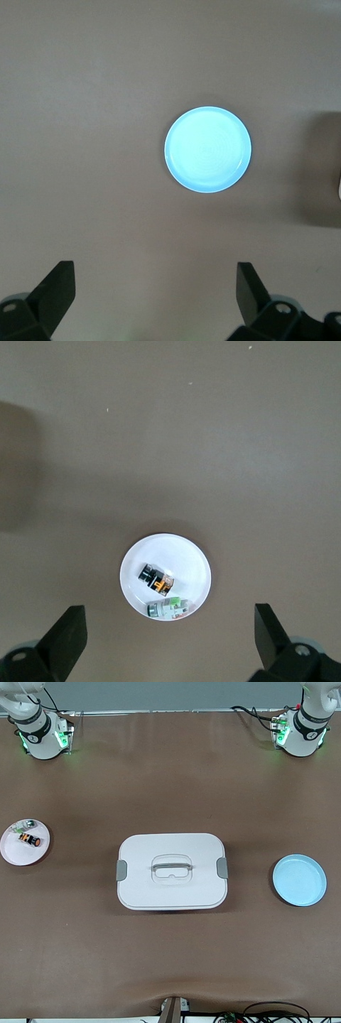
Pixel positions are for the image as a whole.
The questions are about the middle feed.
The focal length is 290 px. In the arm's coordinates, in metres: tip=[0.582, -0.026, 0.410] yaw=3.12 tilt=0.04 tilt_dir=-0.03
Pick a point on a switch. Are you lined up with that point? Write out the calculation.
Switch: at (157, 578)
Spot straight below the gripper: (189, 511)
Gap right in the image ≈ -0.064 m
Gap up in the image ≈ -0.126 m
Image right, in the arm's axes = (cos(yaw), sin(yaw)) = (cos(3.12), sin(3.12)) = (-1.000, 0.022)
Image up, in the arm's axes = (-sin(yaw), cos(yaw)) = (-0.022, -1.000)
Move = gap right × image right + gap up × image up = -0.064 × (-1.000, 0.022) + (-0.126) × (-0.022, -1.000) = (0.067, 0.125) m
New position = tip + move = (0.582, -0.026) + (0.067, 0.125) = (0.649, 0.099) m
Length of the move = √(0.067² + 0.125²) = 0.142 m
Lined up (within 0.02 m)? 0.142 ≥ 0.02, so no
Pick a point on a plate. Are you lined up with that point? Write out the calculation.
Plate: at (190, 560)
Spot straight below the gripper: (189, 511)
Gap right in the image ≈ 0.002 m
Gap up in the image ≈ -0.099 m
Image right, in the arm's axes = (cos(yaw), sin(yaw)) = (cos(3.12), sin(3.12)) = (-1.000, 0.022)
Image up, in the arm's axes = (-sin(yaw), cos(yaw)) = (-0.022, -1.000)
Move = gap right × image right + gap up × image up = 0.002 × (-1.000, 0.022) + (-0.099) × (-0.022, -1.000) = (0.000, 0.099) m
New position = tip + move = (0.582, -0.026) + (0.000, 0.099) = (0.582, 0.073) m
Length of the move = √(0.000² + 0.099²) = 0.099 m
Lined up (within 0.02 m)? 0.099 ≥ 0.02, so no
